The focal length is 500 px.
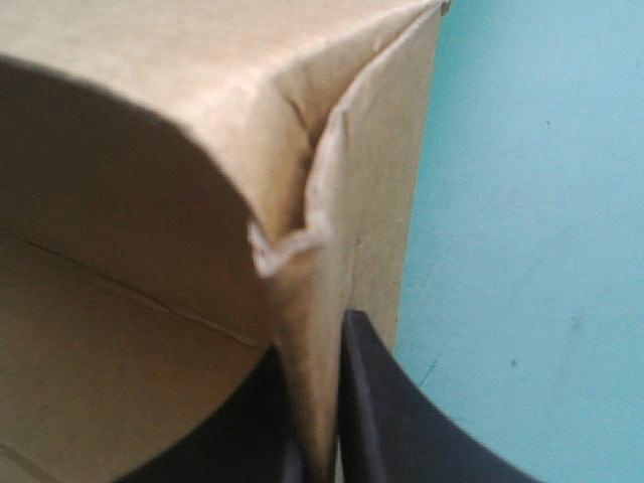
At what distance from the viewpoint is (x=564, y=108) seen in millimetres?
309

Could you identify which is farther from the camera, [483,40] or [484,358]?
[483,40]

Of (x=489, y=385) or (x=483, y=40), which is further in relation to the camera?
(x=483, y=40)

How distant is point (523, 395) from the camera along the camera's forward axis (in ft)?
0.71

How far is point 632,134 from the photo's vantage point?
288 mm

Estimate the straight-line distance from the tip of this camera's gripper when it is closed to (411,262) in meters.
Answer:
0.15

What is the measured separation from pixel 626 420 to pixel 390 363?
167mm

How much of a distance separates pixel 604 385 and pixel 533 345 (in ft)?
0.10

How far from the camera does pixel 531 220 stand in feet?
0.87

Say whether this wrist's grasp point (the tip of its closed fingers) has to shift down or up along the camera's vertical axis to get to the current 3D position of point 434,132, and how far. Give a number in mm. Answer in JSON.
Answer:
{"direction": "up", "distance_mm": 86}

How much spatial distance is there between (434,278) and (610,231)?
9.2 centimetres

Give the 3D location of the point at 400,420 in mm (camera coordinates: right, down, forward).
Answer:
(12, 30, 75)

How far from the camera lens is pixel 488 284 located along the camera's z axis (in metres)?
0.25

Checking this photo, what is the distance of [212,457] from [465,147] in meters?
0.27

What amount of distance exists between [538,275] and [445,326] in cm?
5.4

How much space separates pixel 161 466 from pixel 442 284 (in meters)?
0.21

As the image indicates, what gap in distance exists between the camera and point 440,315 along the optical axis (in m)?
0.24

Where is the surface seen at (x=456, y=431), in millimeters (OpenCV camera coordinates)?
(20, 31, 73)

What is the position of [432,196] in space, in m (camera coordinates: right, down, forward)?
(0.064, -0.012, 0.285)

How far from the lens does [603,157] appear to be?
0.925 ft

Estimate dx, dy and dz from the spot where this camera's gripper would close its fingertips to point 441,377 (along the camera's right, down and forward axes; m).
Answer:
(0.053, 0.040, 0.103)

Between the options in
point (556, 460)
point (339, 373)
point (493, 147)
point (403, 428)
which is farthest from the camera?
point (493, 147)

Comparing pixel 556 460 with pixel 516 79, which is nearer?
pixel 556 460

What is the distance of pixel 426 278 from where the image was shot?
25.6 centimetres

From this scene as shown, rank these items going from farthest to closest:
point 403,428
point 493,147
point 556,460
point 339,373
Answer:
point 493,147 → point 556,460 → point 339,373 → point 403,428

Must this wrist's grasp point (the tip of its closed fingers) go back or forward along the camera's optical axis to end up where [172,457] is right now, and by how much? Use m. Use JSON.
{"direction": "back", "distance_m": 0.058}

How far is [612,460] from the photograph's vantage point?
7.75 inches
